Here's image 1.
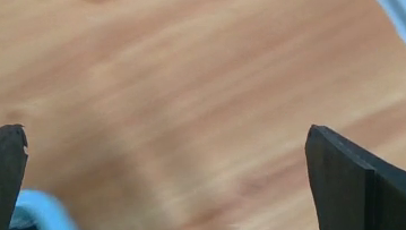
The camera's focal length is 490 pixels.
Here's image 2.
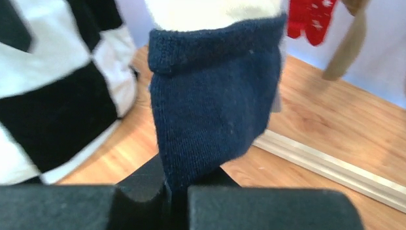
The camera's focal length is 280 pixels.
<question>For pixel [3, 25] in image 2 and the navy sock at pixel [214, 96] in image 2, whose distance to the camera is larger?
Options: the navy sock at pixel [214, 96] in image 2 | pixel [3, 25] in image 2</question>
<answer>pixel [3, 25] in image 2</answer>
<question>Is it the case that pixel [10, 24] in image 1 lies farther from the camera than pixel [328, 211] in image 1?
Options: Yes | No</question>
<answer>Yes</answer>
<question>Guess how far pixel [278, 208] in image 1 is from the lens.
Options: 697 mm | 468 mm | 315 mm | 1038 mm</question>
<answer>315 mm</answer>
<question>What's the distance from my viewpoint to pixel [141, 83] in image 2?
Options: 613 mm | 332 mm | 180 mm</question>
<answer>613 mm</answer>
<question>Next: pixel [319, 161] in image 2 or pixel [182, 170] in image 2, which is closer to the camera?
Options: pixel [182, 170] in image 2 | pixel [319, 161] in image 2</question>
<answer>pixel [182, 170] in image 2</answer>
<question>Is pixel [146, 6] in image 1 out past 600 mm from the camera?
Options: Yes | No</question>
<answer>No</answer>
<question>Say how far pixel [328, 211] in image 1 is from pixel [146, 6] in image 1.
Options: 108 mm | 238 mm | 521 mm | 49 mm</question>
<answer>238 mm</answer>
